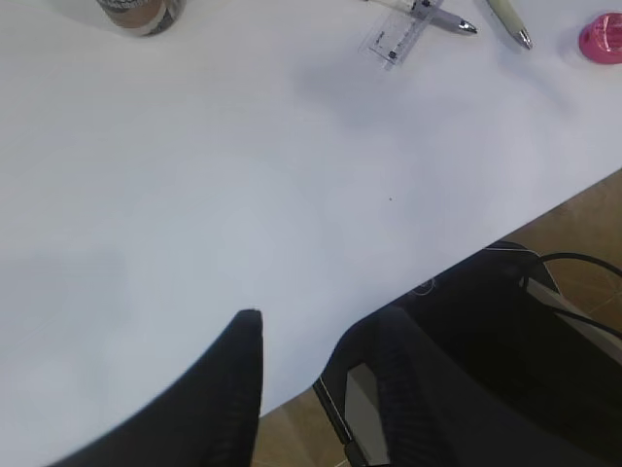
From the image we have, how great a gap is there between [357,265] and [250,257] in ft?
0.273

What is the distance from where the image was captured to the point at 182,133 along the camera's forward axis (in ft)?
1.217

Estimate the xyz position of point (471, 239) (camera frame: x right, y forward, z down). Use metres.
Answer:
(0.126, 0.377, 0.018)

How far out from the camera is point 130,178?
367 mm

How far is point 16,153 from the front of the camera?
36.3 cm

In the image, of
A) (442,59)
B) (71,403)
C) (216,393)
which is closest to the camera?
(216,393)

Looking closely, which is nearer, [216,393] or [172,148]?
[216,393]

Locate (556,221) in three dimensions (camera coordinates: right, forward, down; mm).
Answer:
(623, 1228, 10)

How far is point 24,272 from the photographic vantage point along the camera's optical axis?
1.174 ft

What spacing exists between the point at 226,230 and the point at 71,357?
0.146 m

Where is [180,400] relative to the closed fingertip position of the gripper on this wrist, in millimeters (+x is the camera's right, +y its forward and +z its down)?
(-24, -42, -2)

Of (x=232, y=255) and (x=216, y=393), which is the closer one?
(x=216, y=393)

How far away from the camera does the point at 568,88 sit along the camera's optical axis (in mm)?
390

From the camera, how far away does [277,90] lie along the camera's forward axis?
0.377 m

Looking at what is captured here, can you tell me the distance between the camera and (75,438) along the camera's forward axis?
352mm

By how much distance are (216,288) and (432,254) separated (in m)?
0.170

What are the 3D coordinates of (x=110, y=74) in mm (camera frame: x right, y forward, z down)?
(-155, 371, -110)

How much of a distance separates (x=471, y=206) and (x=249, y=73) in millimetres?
205

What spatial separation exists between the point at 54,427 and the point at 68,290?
9.9cm

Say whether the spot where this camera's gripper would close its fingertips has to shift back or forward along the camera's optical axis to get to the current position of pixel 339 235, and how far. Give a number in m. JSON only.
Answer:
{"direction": "forward", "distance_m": 0.252}

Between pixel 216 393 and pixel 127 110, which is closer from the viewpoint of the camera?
pixel 216 393

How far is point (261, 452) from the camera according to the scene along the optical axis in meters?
1.173

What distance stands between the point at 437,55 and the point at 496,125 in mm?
73

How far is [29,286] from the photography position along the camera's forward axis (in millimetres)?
357

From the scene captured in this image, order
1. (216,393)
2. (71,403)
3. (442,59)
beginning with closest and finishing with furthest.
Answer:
(216,393) < (71,403) < (442,59)

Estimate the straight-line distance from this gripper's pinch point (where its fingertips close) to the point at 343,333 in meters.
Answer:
0.256

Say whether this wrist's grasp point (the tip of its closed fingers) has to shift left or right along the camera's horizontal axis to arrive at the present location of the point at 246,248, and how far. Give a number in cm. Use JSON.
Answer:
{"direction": "left", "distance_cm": 5.3}
